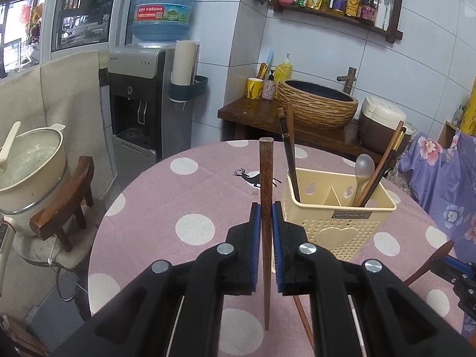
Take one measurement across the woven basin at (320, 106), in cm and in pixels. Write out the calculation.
Actual span: about 34.1 cm
Edges: (277, 95), (353, 115)
Span in the image = sqrt((353 - 277)^2 + (115 - 95)^2) = 79 px
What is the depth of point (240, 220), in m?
0.374
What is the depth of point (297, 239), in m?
0.087
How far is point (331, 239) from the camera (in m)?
0.245
